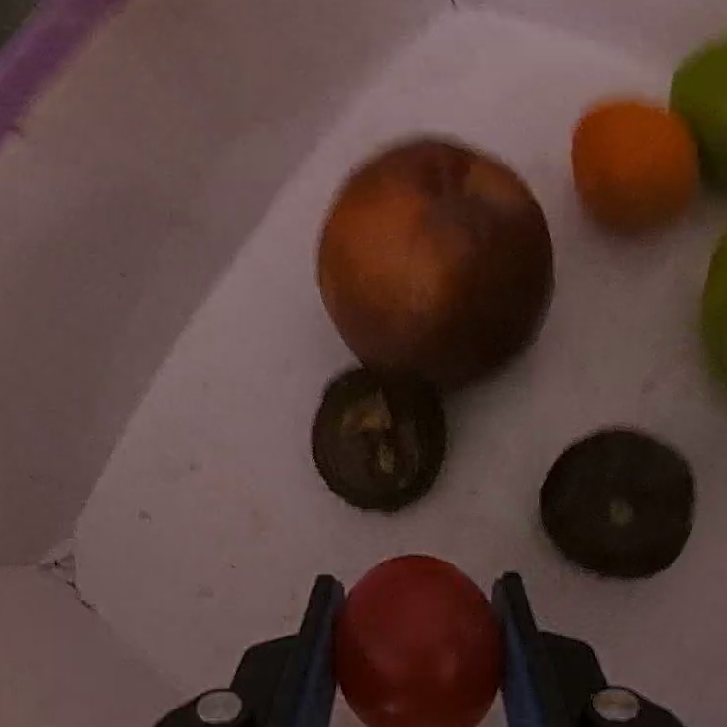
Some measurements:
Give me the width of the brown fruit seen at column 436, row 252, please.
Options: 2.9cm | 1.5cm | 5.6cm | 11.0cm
5.6cm
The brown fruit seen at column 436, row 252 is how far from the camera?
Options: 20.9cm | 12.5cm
12.5cm
